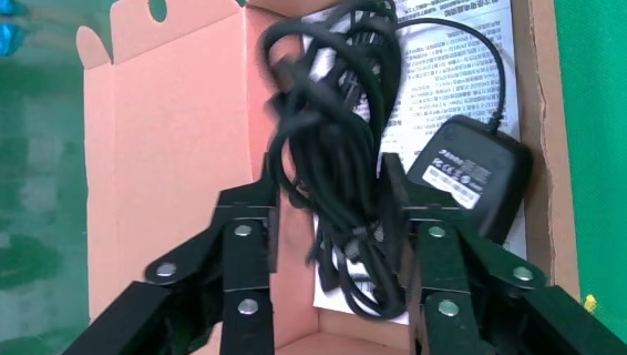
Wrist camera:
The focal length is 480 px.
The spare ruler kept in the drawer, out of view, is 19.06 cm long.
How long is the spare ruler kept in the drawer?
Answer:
The spare ruler is 19.06 cm long.
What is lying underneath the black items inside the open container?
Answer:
A printed white sheet
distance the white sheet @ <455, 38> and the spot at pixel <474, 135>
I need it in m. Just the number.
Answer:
0.060
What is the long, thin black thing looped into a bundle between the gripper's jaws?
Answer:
A coiled cable
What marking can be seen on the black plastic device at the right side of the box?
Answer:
It has small white printed text and a white label with a barcode.
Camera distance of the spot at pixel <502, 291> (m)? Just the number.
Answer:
0.109
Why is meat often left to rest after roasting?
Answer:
Resting lets the juices settle back through the meat so that less runs out when it is cut.
